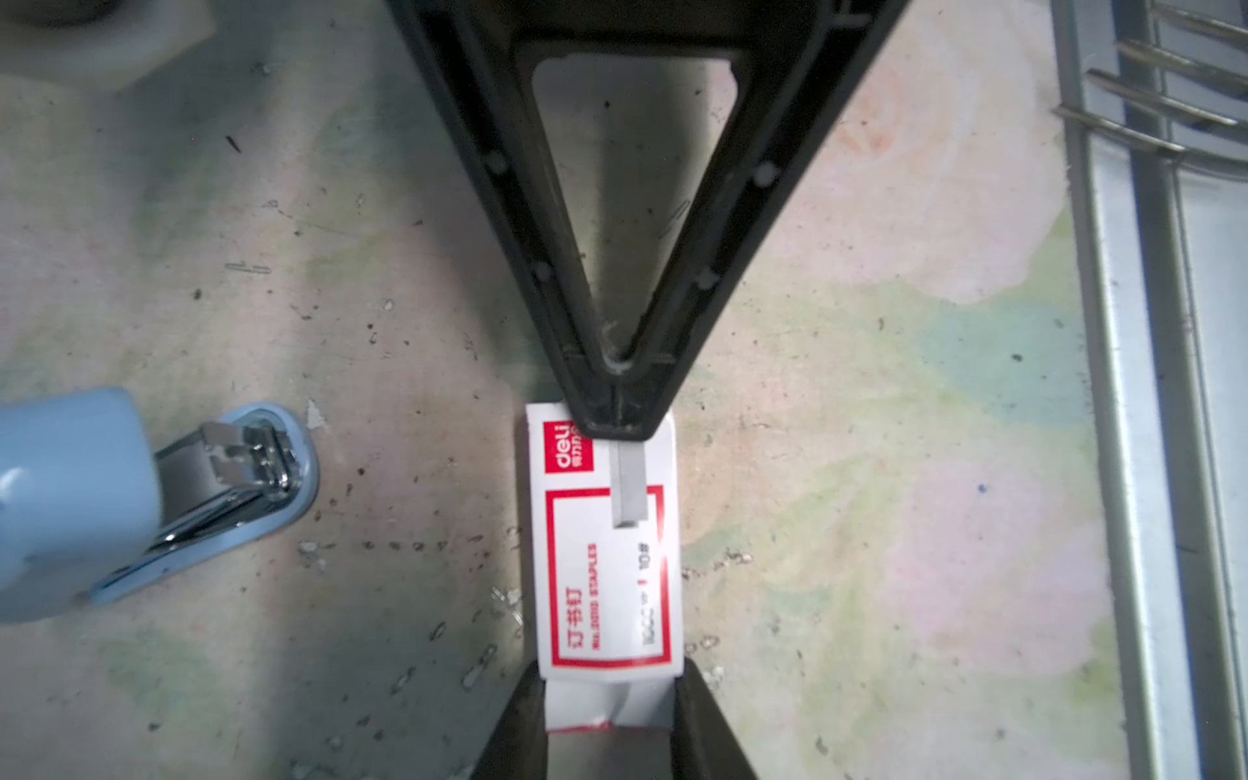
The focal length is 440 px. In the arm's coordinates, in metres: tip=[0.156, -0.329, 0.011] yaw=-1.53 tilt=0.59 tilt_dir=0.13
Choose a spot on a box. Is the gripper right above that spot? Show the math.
Box: at (604, 570)
Where the gripper would land: (603, 679)
Error right in the picture ≈ 0.001 m
Error up in the picture ≈ 0.023 m
Picture right, in the arm's axes = (cos(yaw), sin(yaw)) = (cos(-1.53), sin(-1.53)) = (0.041, -0.999)
Picture up, in the arm's axes = (-sin(yaw), cos(yaw)) = (0.999, 0.041)
Move = error right × picture right + error up × picture up = 0.001 × (0.041, -0.999) + 0.023 × (0.999, 0.041) = (0.023, 0.000) m
New position = tip + move = (0.156, -0.329) + (0.023, 0.000) = (0.179, -0.329) m
Distance to move = √(0.023² + 0.000²) = 0.023 m
Lined up (within 0.02 m)? 0.023 ≥ 0.02, so no
